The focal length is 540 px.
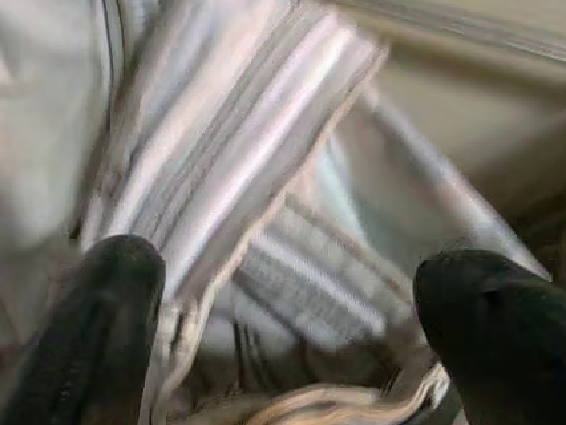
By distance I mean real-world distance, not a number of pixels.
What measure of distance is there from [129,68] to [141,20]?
0.015 metres

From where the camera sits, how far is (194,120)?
148 millimetres

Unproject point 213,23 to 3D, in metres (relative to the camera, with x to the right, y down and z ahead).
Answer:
(-0.020, -0.055, 0.156)

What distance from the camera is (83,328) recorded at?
0.211 feet

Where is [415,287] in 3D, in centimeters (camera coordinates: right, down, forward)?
(2.6, 1.5, 10.6)

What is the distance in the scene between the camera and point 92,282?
7.4 cm

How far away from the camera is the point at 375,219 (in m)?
0.190

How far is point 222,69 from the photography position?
152 mm

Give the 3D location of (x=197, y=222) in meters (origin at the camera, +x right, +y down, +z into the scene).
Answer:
(-0.023, 0.003, 0.139)

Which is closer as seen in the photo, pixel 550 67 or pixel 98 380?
pixel 98 380

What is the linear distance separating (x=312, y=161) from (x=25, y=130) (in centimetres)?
9.4

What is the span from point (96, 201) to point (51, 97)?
0.042 m

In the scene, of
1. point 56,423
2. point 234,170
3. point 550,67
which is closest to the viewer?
point 56,423

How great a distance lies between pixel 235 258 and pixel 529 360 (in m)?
0.084

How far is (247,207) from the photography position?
0.474ft

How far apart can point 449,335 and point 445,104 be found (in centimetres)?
27.0

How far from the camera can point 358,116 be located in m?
0.175

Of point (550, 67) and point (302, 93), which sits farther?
point (550, 67)

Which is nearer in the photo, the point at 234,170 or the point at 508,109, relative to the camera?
the point at 234,170

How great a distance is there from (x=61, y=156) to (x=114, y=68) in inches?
1.31

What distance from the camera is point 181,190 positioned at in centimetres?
14.2

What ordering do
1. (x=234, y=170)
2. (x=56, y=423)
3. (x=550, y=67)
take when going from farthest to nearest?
(x=550, y=67) > (x=234, y=170) > (x=56, y=423)

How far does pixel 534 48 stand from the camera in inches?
11.90
